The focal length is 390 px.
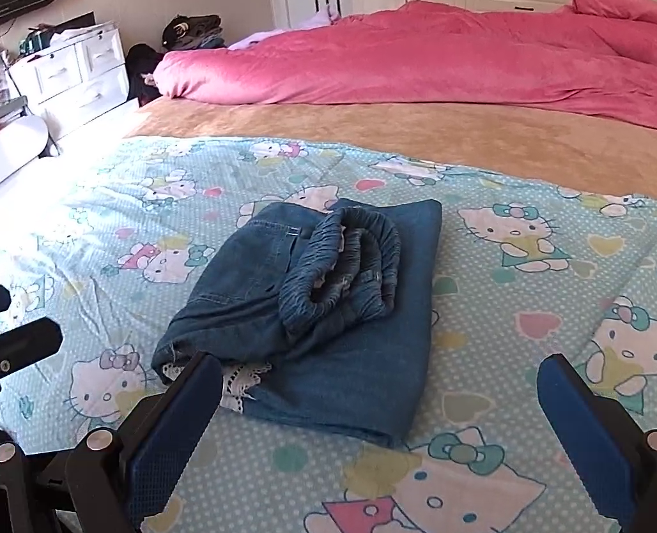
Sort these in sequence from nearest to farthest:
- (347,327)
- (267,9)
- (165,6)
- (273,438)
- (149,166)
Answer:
(273,438) < (347,327) < (149,166) < (165,6) < (267,9)

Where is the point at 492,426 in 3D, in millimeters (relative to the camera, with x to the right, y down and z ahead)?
(97, 99, 210)

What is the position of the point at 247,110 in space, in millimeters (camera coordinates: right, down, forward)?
(-187, -341, 808)

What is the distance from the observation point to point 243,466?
8.63 inches

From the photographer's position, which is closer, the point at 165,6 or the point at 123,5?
the point at 123,5

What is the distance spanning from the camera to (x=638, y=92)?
59.5cm

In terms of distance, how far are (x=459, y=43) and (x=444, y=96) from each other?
14.3cm

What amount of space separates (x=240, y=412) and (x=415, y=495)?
0.406 ft

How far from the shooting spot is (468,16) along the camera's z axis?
3.055 feet

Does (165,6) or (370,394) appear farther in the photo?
(165,6)

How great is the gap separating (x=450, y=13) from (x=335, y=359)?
1143 millimetres

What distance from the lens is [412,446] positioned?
0.691 ft

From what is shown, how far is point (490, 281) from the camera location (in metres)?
0.315

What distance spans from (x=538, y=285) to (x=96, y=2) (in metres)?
2.459

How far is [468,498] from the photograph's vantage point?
0.176 metres

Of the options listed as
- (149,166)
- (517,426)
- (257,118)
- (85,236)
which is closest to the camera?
(517,426)

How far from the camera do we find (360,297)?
0.264 metres

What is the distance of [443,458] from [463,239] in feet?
0.728

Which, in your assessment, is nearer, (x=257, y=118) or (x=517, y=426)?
(x=517, y=426)

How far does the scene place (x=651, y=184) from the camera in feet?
1.294

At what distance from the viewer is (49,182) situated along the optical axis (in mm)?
698

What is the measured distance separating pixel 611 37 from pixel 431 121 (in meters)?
0.637

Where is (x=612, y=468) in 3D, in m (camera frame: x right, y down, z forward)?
(0.057, 0.044, 0.058)
